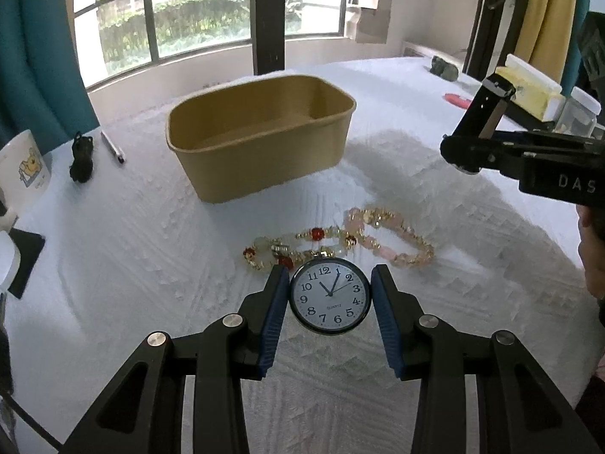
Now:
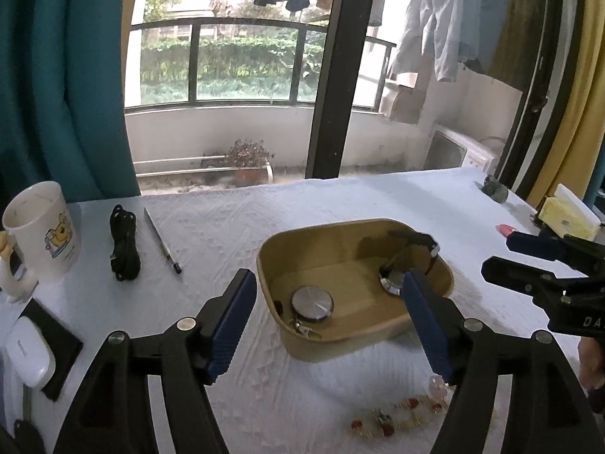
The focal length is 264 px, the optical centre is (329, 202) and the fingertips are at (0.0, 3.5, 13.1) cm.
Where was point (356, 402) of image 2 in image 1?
[256, 233]
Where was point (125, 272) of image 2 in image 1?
[79, 172]
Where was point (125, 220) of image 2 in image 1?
[83, 142]
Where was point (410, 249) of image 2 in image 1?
[324, 97]
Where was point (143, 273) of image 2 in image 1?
[95, 173]
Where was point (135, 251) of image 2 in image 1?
[90, 159]
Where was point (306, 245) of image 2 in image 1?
[219, 107]
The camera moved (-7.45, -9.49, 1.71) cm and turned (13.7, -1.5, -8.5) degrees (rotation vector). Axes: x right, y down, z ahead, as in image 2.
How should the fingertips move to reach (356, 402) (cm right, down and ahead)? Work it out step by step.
In image 1: (256, 233)
Lens distortion: too large to triangulate
Estimated depth: about 15.7 cm
Right of the camera: about 2.1 cm
Down from the camera: about 15.2 cm
Offset = (right, down, depth) - fingertips = (2.1, 15.2, 15.7) - (0.0, 3.5, 13.1) = (2.1, 11.7, 2.6) cm
If I closed now, would that point be between the fingertips? no
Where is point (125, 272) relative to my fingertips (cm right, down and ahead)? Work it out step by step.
In image 1: (79, 172)
Lens distortion: too large to triangulate
Estimated depth: about 19.6 cm
Right of the camera: about -20.1 cm
Down from the camera: about 6.9 cm
Offset = (right, down, depth) - fingertips = (-20.1, 6.9, 19.6) - (0.0, 3.5, 13.1) = (-20.1, 3.4, 6.5) cm
If I closed now, would that point be between the fingertips? no
